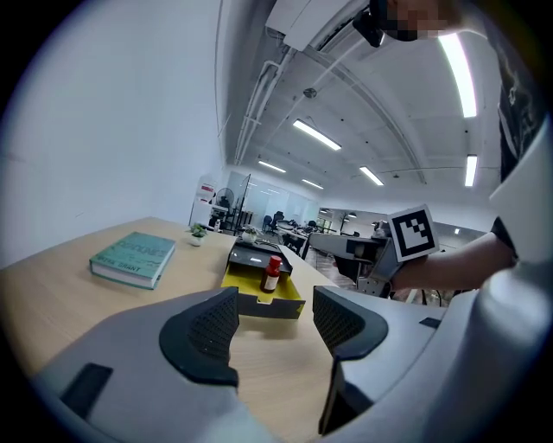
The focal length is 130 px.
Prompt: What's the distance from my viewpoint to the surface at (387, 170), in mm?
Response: That's 3709 millimeters.

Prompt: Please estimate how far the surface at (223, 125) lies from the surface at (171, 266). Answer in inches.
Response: 116.5 inches or so.

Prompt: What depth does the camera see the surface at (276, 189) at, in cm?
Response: I'd say 540.2 centimeters.

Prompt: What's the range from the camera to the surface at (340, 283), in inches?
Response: Maybe 96.6 inches.

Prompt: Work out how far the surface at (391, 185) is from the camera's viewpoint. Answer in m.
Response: It's roughly 4.249 meters from the lens.

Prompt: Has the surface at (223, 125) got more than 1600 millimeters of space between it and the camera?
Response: Yes.

